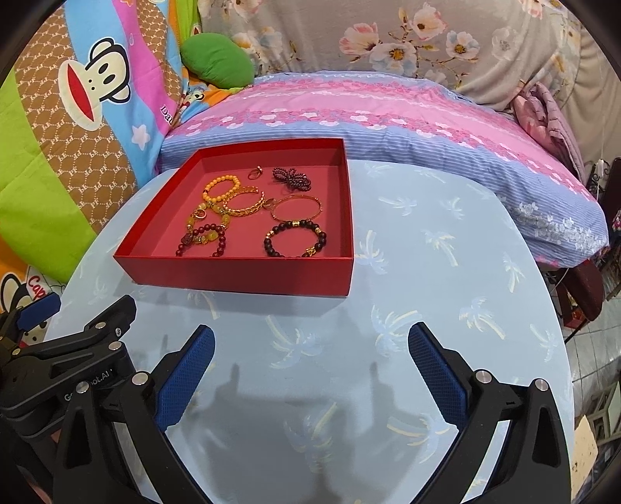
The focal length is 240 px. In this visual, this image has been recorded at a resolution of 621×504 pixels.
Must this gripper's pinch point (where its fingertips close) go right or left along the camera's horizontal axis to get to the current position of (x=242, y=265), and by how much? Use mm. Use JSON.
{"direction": "left", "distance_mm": 53}

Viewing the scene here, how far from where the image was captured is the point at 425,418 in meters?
0.134

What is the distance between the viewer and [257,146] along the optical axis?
1.101 feet

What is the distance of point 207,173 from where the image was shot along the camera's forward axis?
36.9 centimetres

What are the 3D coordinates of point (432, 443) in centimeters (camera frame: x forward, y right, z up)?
(12.0, 8.7, -13.2)

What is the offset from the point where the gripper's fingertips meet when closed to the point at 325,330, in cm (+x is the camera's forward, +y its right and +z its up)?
(5.9, 1.0, -1.9)

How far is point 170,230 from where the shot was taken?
0.277 m

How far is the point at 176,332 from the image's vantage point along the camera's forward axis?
18.9 cm

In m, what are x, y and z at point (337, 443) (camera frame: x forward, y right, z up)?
(0.130, 0.018, -0.126)

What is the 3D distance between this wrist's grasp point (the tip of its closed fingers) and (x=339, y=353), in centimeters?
6.1

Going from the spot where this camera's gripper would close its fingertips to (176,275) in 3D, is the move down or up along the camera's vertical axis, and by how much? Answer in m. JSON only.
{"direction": "up", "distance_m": 0.023}

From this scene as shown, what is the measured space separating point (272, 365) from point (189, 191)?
0.292 metres

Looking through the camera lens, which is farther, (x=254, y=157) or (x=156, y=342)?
(x=254, y=157)

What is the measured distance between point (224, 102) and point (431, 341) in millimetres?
818

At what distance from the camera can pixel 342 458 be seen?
0.402ft

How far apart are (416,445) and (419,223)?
0.232m

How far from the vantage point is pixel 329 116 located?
0.440 meters

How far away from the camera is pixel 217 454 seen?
123 mm

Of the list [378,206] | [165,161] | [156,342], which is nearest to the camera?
[156,342]

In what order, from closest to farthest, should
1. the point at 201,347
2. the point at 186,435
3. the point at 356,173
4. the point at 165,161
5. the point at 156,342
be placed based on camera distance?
1. the point at 201,347
2. the point at 186,435
3. the point at 156,342
4. the point at 356,173
5. the point at 165,161

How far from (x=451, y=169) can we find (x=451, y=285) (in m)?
0.280

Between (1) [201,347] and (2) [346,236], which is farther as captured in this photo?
(2) [346,236]

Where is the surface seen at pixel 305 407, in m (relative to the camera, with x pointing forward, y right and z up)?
(0.149, -0.004, -0.105)

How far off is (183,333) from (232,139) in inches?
14.84

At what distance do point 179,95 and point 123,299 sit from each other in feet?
2.136

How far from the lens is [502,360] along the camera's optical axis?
0.149 meters

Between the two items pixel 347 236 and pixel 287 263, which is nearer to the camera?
pixel 287 263
